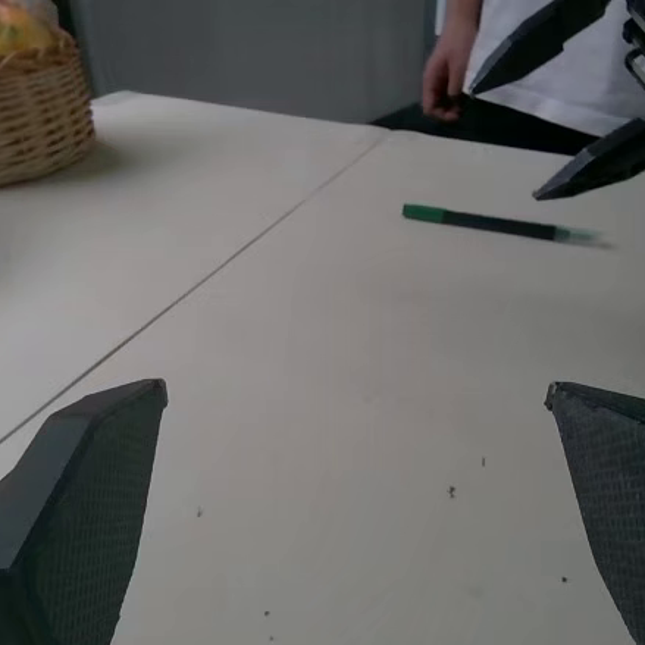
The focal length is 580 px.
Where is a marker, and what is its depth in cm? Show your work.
Location: (485, 224)
Opposite edges: (401, 209), (612, 242)
Apparent size = √((612 − 401)² + (242 − 209)²) = 214 px
True size ≈ 14.5 cm
Distance = focal length × true size ÷ apparent size = 580 × 14.5 ÷ 214 = 39.3 cm
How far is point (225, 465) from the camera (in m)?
0.23
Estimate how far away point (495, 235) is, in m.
0.40
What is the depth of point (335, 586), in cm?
19.1
